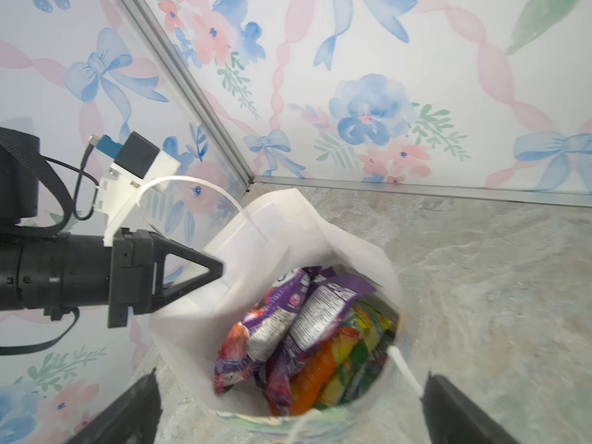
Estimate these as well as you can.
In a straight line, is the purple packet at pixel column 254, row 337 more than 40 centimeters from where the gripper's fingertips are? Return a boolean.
false
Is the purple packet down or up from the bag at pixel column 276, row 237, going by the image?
down
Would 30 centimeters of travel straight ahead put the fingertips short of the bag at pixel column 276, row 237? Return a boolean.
false
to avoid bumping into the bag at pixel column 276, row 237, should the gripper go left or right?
right
